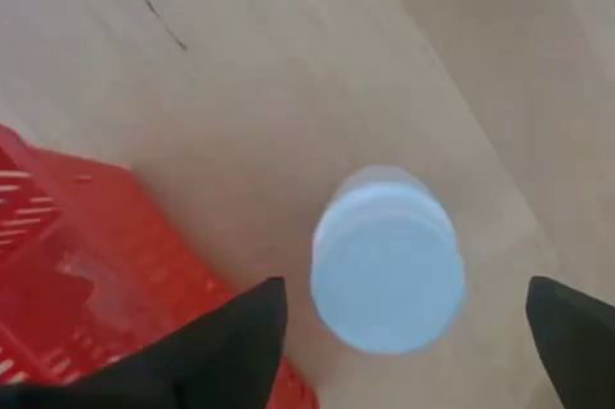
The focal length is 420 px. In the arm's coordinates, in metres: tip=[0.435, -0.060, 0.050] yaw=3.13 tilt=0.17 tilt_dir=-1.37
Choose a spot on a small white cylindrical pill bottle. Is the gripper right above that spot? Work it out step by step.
Small white cylindrical pill bottle: at (385, 259)
Spot straight below the gripper: (407, 298)
Gap right in the image ≈ -0.005 m
Gap up in the image ≈ 0.014 m
Image right, in the arm's axes = (cos(yaw), sin(yaw)) = (cos(3.13), sin(3.13)) = (-1.000, 0.012)
Image up, in the arm's axes = (-sin(yaw), cos(yaw)) = (-0.012, -1.000)
Move = gap right · image right + gap up · image up = -0.005 · (-1.000, 0.012) + 0.014 · (-0.012, -1.000) = (0.005, -0.014) m
New position = tip + move = (0.435, -0.060) + (0.005, -0.014) = (0.440, -0.074) m
Length of the move = √(0.005² + (-0.014)²) = 0.015 m
Lined up (within 0.02 m)? 0.015 < 0.02, so yes
